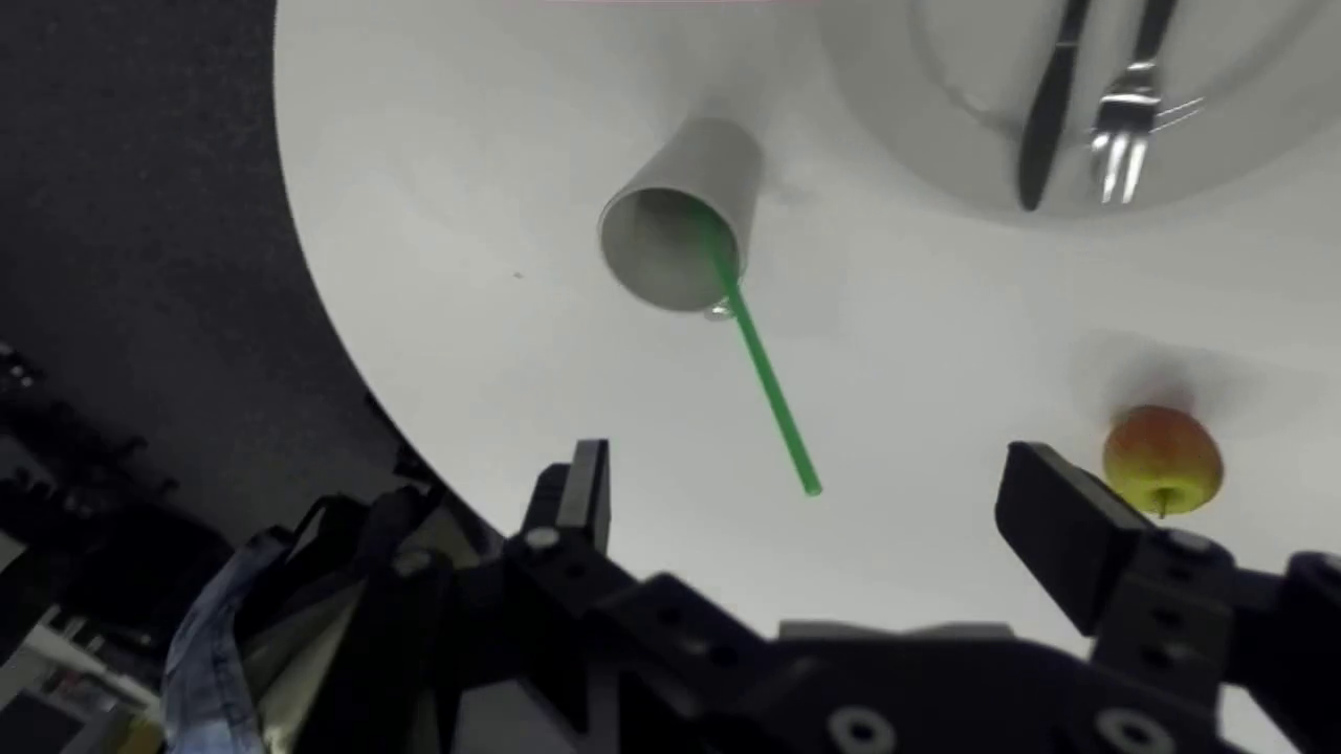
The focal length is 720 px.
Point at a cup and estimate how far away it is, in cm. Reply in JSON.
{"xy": [691, 190], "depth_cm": 37.2}
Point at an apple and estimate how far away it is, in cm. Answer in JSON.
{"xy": [1161, 453], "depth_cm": 46.4}
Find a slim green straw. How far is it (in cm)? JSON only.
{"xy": [715, 244], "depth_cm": 42.7}
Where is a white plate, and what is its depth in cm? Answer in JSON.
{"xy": [938, 59], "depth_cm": 38.0}
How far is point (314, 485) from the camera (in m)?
3.138
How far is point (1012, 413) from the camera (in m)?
0.549
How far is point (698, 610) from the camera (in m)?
0.091
